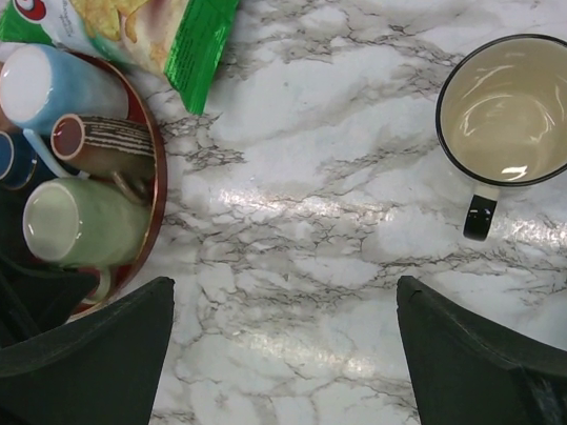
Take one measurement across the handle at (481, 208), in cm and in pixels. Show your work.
True size: about 3.4 cm
Edge pixels: (473, 238), (488, 186)
Size in pixels = sqrt((488 - 473)^2 + (238 - 186)^2) = 54 px
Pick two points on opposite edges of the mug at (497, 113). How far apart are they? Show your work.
True size: about 8.6 cm
Edge pixels: (457, 65), (551, 177)
Size in pixels = sqrt((551 - 457)^2 + (177 - 65)^2) = 146 px
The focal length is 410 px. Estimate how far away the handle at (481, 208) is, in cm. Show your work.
Depth = focal length * true size / size in pixels = 410 * 3.4 / 54 = 25.8 cm
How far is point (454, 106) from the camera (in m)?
0.270
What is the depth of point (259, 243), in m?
0.394
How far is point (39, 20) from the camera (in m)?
0.406
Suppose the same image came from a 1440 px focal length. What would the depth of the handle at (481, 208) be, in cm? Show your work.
Depth = focal length * true size / size in pixels = 1440 * 3.4 / 54 = 90.7 cm
